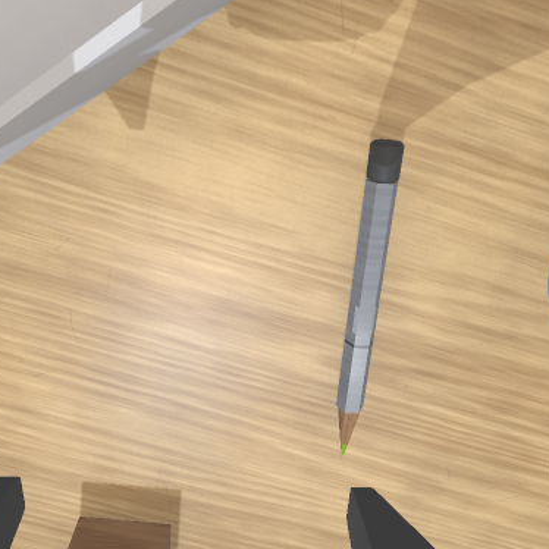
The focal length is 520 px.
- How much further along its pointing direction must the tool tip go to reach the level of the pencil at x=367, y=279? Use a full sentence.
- For the fingertips to be even with the pencil at x=367, y=279, the arm must advance 8.6 cm.
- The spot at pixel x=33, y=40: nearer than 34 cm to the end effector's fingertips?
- yes
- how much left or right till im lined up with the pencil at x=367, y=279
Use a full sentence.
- The horizontal offset in the image from the tool tip to the pencil at x=367, y=279 is 5.6 cm to the right.
